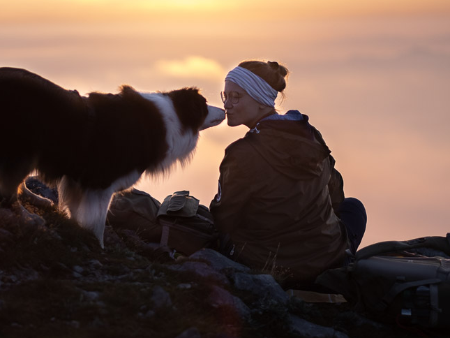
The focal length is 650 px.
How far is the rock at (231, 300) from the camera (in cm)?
528.1
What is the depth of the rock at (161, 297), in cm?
493.8
